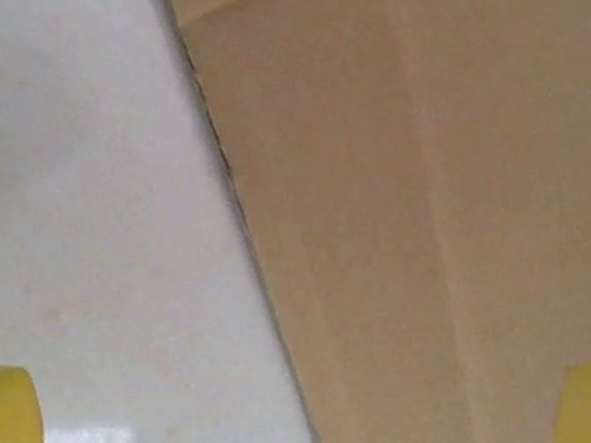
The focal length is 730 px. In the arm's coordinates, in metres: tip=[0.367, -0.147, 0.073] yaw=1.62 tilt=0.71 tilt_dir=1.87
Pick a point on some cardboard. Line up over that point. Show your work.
Cardboard: pixel (540, 122)
Spot straight below the gripper: (116, 265)
Offset right in the image ≈ 0.128 m
Offset up in the image ≈ 0.004 m
Image right, in the arm's axes = (cos(yaw), sin(yaw)) = (cos(1.62), sin(1.62)) = (-0.049, 0.999)
Image up, in the arm's axes = (-sin(yaw), cos(yaw)) = (-0.999, -0.049)
Move = offset right × image right + offset up × image up = 0.128 × (-0.049, 0.999) + 0.004 × (-0.999, -0.049) = (-0.010, 0.128) m
New position = tip + move = (0.367, -0.147) + (-0.010, 0.128) = (0.357, -0.019) m
Length of the move = √((-0.010)² + 0.128²) = 0.128 m
Lined up before the move (within 0.02 m)? 0.128 ≥ 0.02, so no
